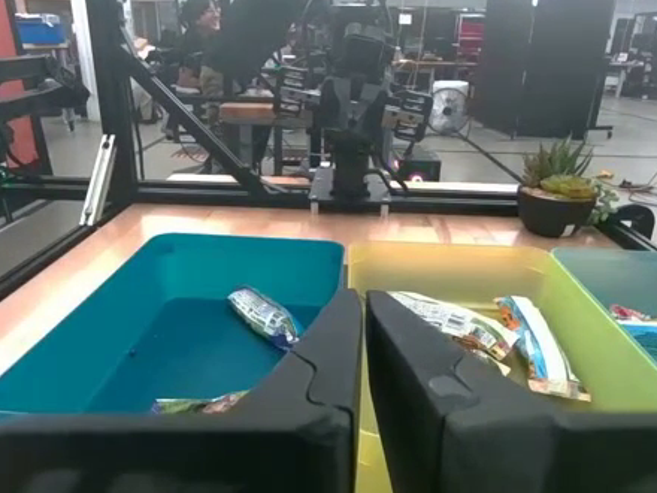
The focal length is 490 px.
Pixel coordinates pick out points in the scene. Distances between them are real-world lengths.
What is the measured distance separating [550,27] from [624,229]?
4036mm

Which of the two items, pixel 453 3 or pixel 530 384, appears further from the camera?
pixel 453 3

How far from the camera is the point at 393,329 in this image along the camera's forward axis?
0.086 meters

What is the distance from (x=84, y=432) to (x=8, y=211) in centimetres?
84.1

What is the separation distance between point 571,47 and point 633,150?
1.049m

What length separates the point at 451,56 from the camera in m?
4.065

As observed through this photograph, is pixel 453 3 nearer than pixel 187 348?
No

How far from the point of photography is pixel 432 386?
0.219 feet

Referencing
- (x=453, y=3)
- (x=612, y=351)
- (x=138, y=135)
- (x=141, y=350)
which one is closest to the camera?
(x=612, y=351)

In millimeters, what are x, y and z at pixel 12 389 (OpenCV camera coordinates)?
(-182, 82, 276)

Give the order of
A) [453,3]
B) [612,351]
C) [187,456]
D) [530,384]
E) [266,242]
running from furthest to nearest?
[453,3]
[266,242]
[530,384]
[612,351]
[187,456]

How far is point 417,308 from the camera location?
1.408 ft

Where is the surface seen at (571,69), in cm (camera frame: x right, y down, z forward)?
(203.4, -148.4, 407.3)

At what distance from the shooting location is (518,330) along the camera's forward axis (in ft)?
1.380

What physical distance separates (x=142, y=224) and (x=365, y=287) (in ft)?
1.234

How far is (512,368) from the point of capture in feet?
1.300

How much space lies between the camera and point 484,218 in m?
0.752

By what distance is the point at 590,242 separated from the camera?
2.179 ft

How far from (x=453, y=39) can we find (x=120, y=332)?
166.18 inches

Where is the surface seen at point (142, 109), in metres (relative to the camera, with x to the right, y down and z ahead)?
(-0.307, -0.226, 0.793)

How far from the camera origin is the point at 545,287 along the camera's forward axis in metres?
0.451

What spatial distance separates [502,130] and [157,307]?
4.338 meters
